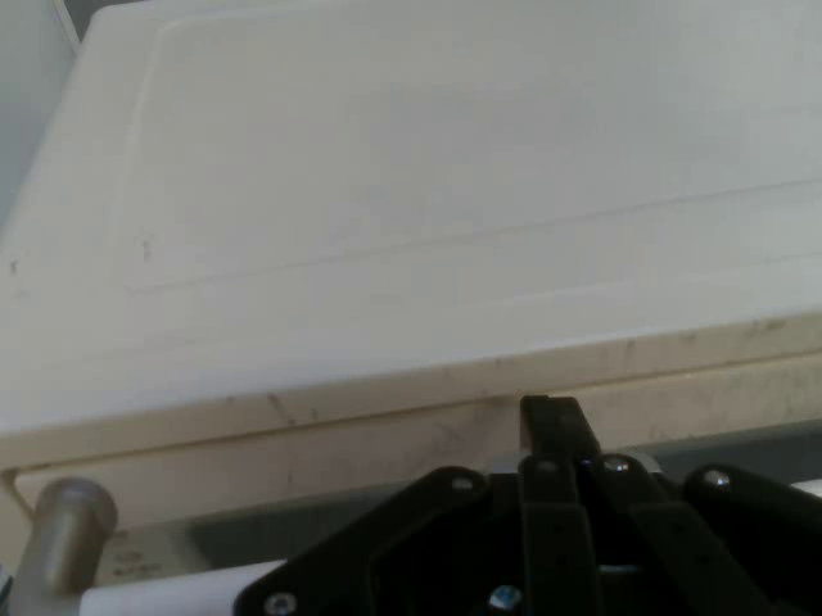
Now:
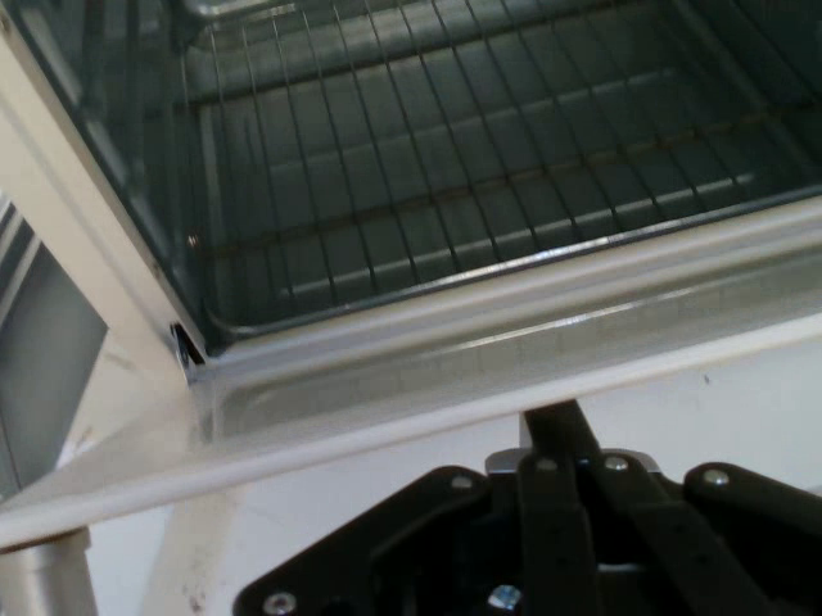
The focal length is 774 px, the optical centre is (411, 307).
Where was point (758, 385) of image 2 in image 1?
out of view
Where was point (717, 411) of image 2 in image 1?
out of view
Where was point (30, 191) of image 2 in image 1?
out of view
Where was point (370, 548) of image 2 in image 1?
on the gripper
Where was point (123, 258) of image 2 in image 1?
out of view
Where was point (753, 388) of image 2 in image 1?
out of view
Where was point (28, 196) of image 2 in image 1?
out of view
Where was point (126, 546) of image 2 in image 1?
out of view
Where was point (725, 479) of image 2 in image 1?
on the gripper
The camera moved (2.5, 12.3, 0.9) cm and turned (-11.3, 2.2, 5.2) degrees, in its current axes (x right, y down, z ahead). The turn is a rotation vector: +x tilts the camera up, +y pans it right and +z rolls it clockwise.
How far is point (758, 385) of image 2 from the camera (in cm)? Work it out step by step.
Match in image 1: out of view, so can't triangulate
Depth by eye ≈ 41.7 cm
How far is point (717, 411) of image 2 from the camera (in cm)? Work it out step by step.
Match in image 1: out of view, so can't triangulate
Depth by eye ≈ 41.1 cm
